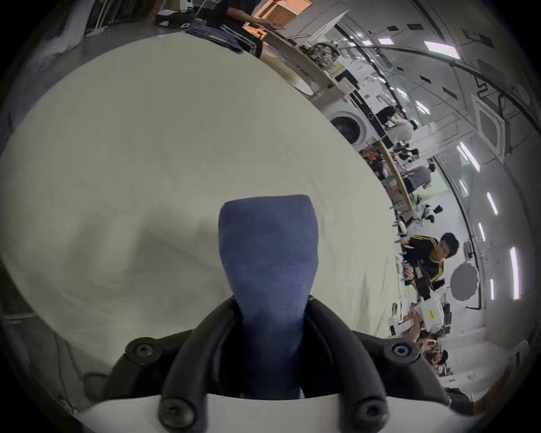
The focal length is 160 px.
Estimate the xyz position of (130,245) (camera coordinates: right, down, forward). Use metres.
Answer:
(-0.167, 0.034, 0.141)

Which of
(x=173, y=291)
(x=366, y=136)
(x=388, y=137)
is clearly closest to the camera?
(x=173, y=291)

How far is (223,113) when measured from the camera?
287 mm

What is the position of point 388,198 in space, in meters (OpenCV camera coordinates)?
(1.084, -0.173, 1.223)

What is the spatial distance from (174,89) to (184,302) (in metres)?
0.385

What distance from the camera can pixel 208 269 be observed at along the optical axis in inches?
7.68

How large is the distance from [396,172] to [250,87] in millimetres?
1942

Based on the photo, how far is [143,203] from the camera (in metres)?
0.162

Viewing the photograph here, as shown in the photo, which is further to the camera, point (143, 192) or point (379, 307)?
point (379, 307)

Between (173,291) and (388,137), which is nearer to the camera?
(173,291)

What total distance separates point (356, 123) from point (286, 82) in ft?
3.071

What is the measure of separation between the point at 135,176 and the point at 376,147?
1.932m

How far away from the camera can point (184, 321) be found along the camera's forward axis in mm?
153

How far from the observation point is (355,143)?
141.2 centimetres

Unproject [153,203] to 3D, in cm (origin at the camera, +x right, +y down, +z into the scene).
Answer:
(-15.1, -1.7, 17.0)

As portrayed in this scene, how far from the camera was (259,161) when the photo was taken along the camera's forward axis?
0.309 meters

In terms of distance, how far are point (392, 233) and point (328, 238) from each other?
898 millimetres

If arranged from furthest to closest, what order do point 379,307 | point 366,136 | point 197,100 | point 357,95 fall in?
point 366,136
point 357,95
point 379,307
point 197,100

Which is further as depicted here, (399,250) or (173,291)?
(399,250)

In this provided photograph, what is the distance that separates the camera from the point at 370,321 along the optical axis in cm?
43.6

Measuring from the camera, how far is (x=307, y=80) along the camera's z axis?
1253mm

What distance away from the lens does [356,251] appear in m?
0.475

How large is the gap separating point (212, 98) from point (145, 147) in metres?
0.198
